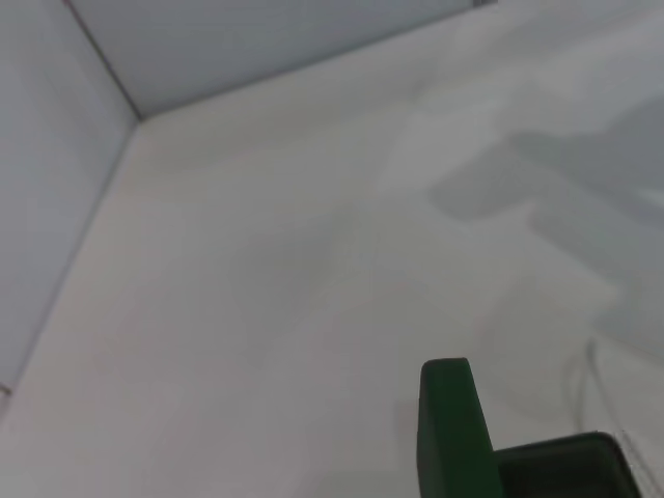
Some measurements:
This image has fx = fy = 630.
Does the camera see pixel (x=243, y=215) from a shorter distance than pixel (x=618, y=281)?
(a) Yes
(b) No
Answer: (b)
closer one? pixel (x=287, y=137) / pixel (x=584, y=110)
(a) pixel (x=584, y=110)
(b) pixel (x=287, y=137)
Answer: (a)
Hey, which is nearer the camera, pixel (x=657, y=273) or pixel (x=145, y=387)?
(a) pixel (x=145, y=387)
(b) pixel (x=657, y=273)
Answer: (b)
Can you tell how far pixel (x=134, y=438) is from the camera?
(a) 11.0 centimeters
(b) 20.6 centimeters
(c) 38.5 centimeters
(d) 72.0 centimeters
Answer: (c)
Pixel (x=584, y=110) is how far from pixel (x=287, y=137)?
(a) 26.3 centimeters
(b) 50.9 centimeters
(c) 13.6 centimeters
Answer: (a)
